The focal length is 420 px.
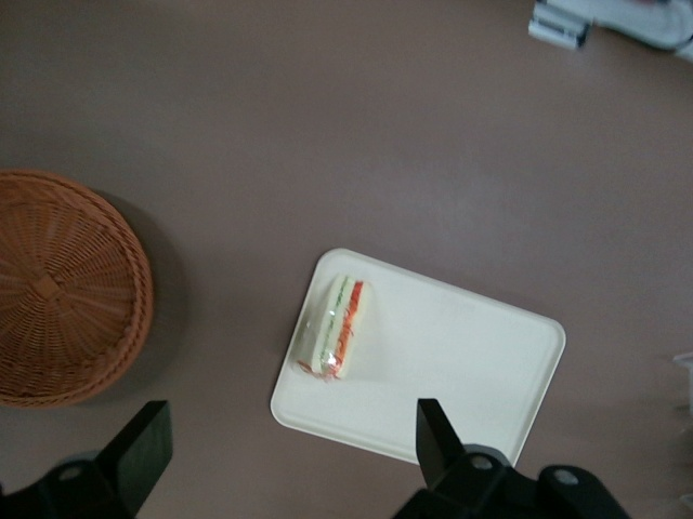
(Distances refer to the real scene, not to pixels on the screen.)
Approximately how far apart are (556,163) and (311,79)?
1.159 ft

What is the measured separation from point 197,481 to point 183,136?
487 mm

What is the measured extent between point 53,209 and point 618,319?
2.593 ft

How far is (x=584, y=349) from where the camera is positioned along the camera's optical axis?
0.61 meters

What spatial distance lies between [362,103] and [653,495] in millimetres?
735

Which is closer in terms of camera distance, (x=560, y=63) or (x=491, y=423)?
(x=560, y=63)

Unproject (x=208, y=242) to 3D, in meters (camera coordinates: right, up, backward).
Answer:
(-0.191, 0.030, -0.566)

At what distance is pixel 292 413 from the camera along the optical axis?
60.0cm

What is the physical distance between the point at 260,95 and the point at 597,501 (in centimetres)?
55.9

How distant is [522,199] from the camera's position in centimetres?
58.3

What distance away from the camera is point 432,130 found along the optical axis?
1.855 ft

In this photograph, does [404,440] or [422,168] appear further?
[404,440]

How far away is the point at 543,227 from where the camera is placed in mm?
589

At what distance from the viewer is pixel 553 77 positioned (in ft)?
1.86

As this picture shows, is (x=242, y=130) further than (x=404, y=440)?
No

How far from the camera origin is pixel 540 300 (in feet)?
1.97

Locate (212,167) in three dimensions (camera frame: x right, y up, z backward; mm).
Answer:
(-181, 130, -554)

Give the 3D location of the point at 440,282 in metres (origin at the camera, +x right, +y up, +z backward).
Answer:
(0.127, -0.025, -0.591)

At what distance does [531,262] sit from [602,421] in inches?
10.70

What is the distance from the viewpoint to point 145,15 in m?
0.53

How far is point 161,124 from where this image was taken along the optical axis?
1.782 feet
